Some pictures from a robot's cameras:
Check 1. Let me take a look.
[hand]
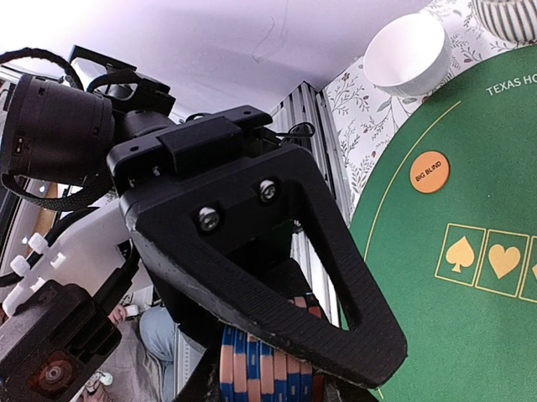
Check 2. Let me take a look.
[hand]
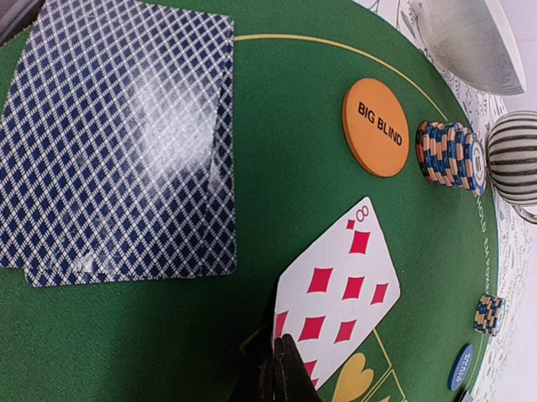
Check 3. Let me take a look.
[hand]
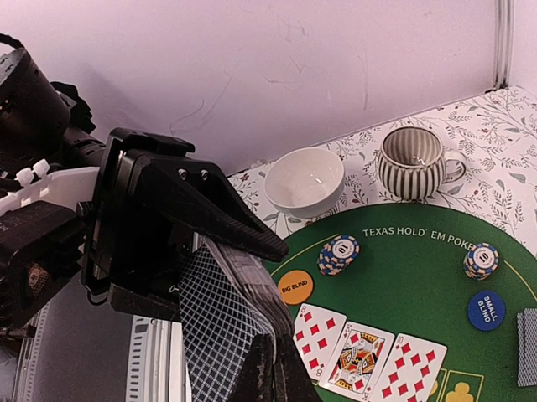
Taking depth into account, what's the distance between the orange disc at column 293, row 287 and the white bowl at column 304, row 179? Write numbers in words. Seven inches
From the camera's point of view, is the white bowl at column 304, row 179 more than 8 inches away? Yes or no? Yes
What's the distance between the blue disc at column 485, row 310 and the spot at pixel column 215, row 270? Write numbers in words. Twelve inches
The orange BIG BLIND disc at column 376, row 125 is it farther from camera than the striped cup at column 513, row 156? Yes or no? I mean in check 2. No
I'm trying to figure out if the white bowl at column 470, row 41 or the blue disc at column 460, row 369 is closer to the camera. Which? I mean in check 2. The white bowl
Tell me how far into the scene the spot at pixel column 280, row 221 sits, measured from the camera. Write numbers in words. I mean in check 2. Four inches
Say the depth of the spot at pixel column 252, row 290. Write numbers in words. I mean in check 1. Three inches
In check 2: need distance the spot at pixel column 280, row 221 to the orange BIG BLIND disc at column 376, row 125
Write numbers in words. Three inches
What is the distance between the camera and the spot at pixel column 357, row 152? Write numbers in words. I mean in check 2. Five inches
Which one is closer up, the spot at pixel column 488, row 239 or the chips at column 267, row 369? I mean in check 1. The chips at column 267, row 369
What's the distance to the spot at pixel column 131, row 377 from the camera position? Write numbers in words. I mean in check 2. Three inches
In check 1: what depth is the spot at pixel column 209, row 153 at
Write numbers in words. Four inches
